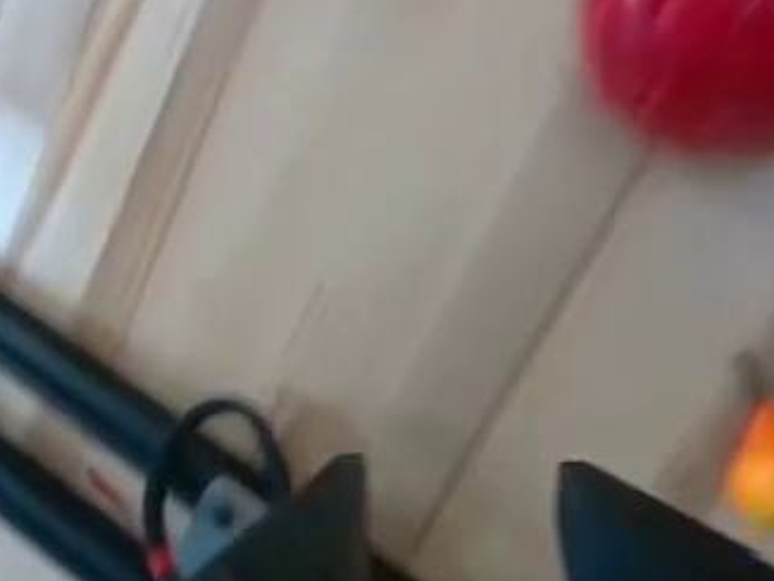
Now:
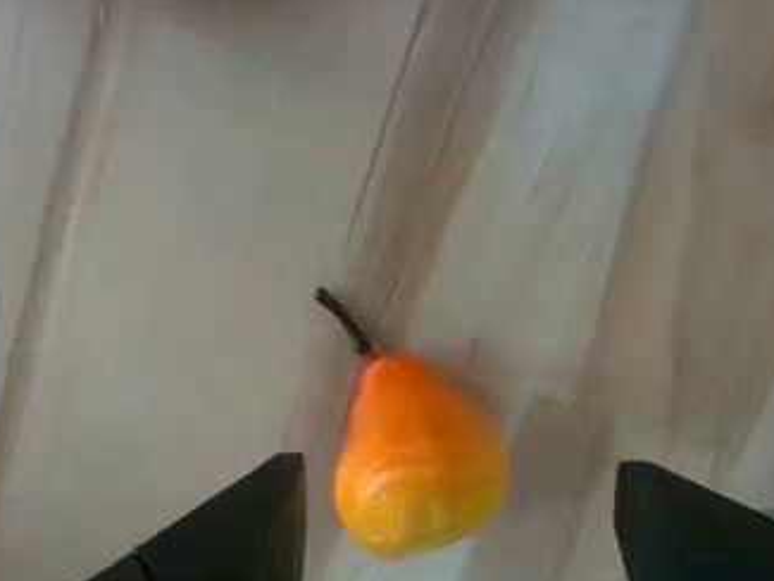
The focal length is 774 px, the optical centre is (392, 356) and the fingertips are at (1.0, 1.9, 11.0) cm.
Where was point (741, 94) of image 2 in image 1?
out of view
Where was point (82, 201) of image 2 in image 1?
[592, 273]
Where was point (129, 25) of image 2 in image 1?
[654, 176]
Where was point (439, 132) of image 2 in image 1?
out of view
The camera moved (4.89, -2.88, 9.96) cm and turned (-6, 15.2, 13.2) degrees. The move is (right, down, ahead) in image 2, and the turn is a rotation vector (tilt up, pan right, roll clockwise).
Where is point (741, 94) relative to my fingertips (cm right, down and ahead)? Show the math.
Match in image 1: out of view, so can't triangulate
Depth ≈ 14.1 cm
Right of the camera = (x − centre x) × depth ÷ focal length = (741 − 392) × 14.1 ÷ 774 = 6.4 cm
Down from the camera = (y − centre y) × depth ÷ focal length = (94 − 356) × 14.1 ÷ 774 = -4.8 cm
Offset = (right, down, depth) − fingertips = (6.4, -4.8, 14.1) − (1.0, 1.9, 11.0) = (5.4, -6.7, 3.1) cm
Between the fingers? no
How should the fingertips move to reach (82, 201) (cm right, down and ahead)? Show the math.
Match in image 1: (592, 273)
Lens distortion: small
Corrected for the turn = (592, 273) rotated by (6, -15.2, -13.2) degrees = (353, 174)
Shift in x = 353 − 82 = 271 px
Pixels from centre = 353 − 392 = -39 px
Depth = (focal length × move right − pixels from centre × move ahead) ÷ shift = (774 × 4.89 − (-39) × 9.96) ÷ 271 = (3784.86 − (-388.44)) ÷ 271 = 4173.3 ÷ 271 = 15.4 cm
Right of the camera = (x − centre x) × depth ÷ focal length = (82 − 392) × 15.4 ÷ 774 = -6.2 cm
Down from the camera = (y − centre y) × depth ÷ focal length = (201 − 356) × 15.4 ÷ 774 = -3.1 cm
Offset = (right, down, depth) − fingertips = (-6.2, -3.1, 15.4) − (1.0, 1.9, 11.0) = (-7.2, -5.0, 4.4) cm
Between the fingers? no
